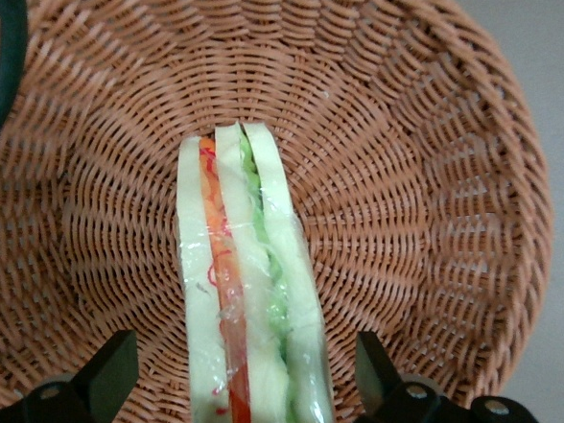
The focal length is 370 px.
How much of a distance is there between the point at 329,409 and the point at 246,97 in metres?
0.156

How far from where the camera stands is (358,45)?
0.189 m

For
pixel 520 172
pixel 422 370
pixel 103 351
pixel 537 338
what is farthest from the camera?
pixel 537 338

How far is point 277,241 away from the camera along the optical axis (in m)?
0.149

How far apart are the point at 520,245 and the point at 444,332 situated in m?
0.062

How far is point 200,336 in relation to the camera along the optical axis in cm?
12.9

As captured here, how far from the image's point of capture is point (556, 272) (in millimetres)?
236

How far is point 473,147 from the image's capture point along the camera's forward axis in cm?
18.2

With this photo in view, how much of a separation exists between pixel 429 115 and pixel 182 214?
133mm

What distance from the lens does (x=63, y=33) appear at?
0.171m

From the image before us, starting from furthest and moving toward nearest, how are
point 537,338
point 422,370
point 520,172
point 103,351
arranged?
point 537,338
point 422,370
point 520,172
point 103,351

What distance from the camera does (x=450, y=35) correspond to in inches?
6.30

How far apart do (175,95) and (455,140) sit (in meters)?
0.149

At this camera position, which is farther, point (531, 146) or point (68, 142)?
point (68, 142)

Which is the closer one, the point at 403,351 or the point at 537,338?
the point at 403,351

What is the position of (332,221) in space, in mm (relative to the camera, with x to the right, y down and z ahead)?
(28, 5, 211)

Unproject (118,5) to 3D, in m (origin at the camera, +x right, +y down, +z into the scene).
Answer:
(-0.076, -0.096, 0.172)

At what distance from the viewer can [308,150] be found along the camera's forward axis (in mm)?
207

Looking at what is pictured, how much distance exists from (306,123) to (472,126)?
82 millimetres

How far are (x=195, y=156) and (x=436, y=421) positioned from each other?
0.137 meters

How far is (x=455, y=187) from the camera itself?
0.648 ft

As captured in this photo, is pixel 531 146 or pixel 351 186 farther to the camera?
pixel 351 186

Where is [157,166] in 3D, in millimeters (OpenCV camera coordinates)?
(-70, -25, 208)
